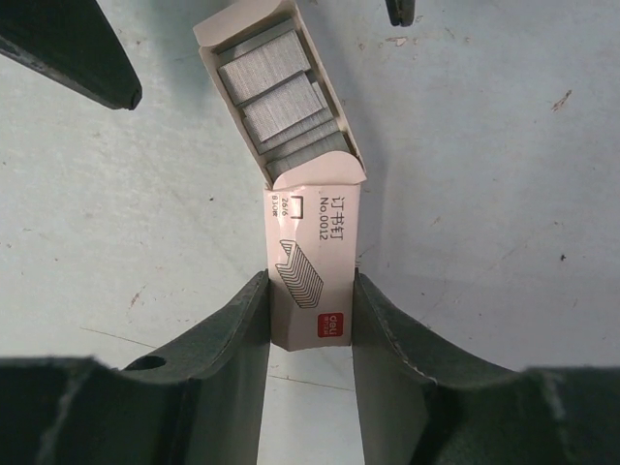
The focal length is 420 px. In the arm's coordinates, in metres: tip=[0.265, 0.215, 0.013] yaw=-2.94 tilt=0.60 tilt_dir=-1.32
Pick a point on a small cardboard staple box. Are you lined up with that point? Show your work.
Small cardboard staple box: at (312, 194)
Going straight down, the gripper lands at: (309, 279)
Gap right in the image ≈ 0.002 m
Gap up in the image ≈ 0.034 m
Image right, in the arm's axes = (cos(yaw), sin(yaw)) = (cos(-2.94), sin(-2.94)) = (-0.980, -0.200)
Image up, in the arm's axes = (-sin(yaw), cos(yaw)) = (0.200, -0.980)
Move = gap right × image right + gap up × image up = 0.002 × (-0.980, -0.200) + 0.034 × (0.200, -0.980) = (0.005, -0.034) m
Target = tip + move = (0.265, 0.215) + (0.005, -0.034) = (0.270, 0.181) m
Length of the move = √(0.005² + (-0.034)²) = 0.034 m
Lined up (within 0.02 m)? 0.034 ≥ 0.02, so no
